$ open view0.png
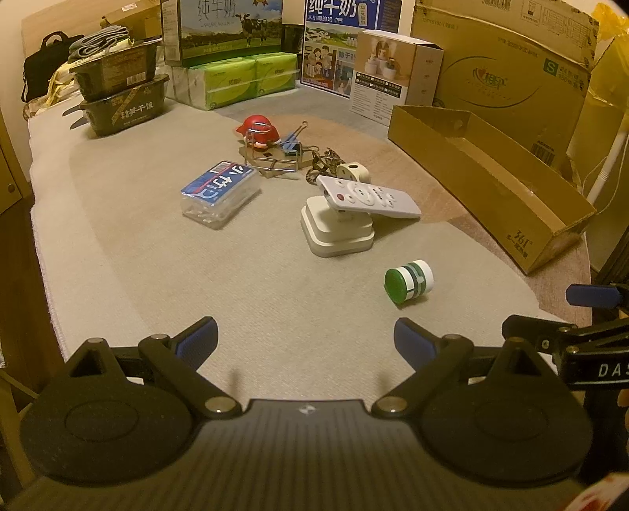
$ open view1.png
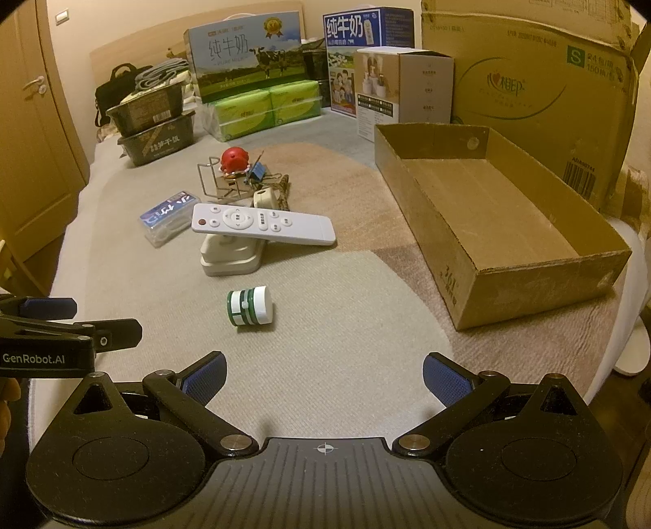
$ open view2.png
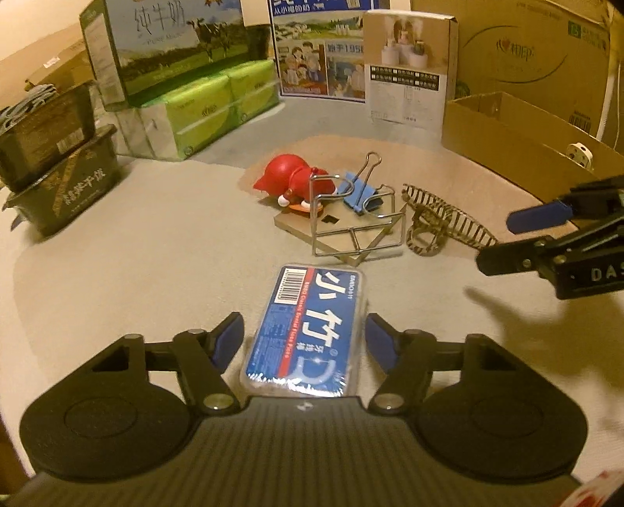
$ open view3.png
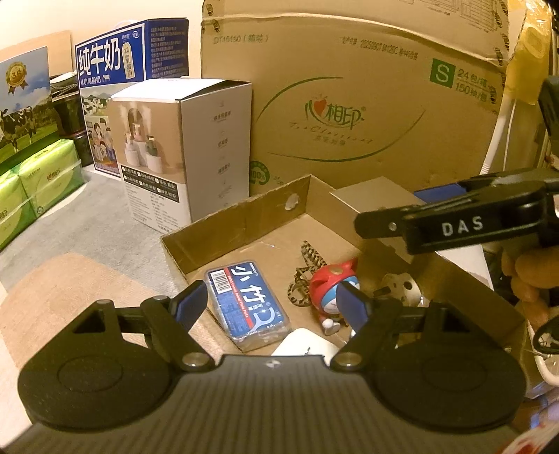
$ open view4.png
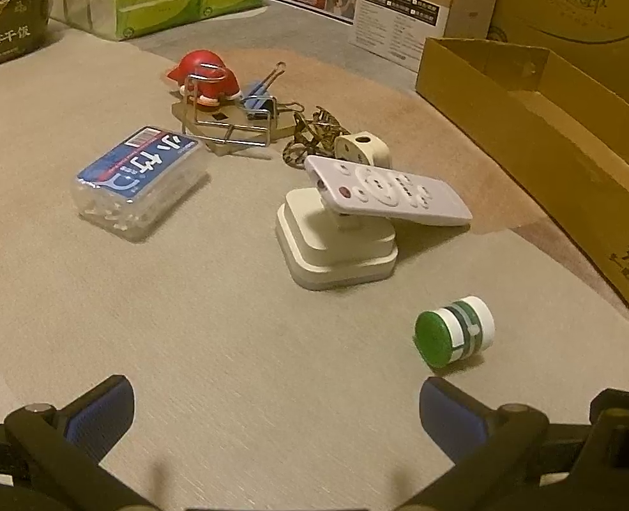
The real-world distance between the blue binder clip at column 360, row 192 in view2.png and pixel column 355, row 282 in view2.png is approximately 4.2 inches.
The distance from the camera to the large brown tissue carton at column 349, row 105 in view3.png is 10.7 inches.
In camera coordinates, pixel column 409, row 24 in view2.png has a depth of 11.6 inches.
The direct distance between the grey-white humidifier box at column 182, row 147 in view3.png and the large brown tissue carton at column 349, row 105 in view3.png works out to 7.5 inches.
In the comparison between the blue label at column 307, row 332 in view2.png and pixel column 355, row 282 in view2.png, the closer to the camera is the blue label at column 307, row 332 in view2.png.
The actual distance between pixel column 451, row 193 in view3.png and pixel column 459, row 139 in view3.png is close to 4.0 inches.
